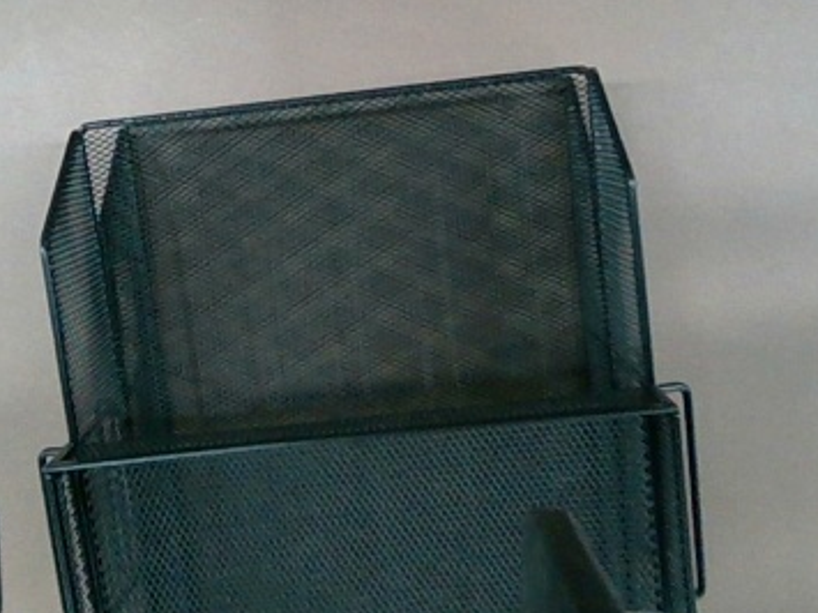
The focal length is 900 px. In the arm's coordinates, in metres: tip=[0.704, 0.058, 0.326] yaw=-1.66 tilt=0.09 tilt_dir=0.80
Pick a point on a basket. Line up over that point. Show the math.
Basket: at (351, 316)
Where the gripper would land: (346, 282)
Error right in the image: about 0.002 m
Error up in the image: about -0.019 m
Image right, in the arm's axes = (cos(yaw), sin(yaw)) = (cos(-1.66), sin(-1.66)) = (-0.089, -0.996)
Image up, in the arm's axes = (-sin(yaw), cos(yaw)) = (0.996, -0.089)
Move = error right * image right + error up * image up = 0.002 * (-0.089, -0.996) + (-0.019) * (0.996, -0.089) = (-0.019, 0.000) m
New position = tip + move = (0.704, 0.058) + (-0.019, 0.000) = (0.685, 0.058) m
Length of the move = sqrt((-0.019)^2 + 0.000^2) = 0.019 m
Lined up before the move (within 0.02 m)? 0.019 < 0.02, so yes
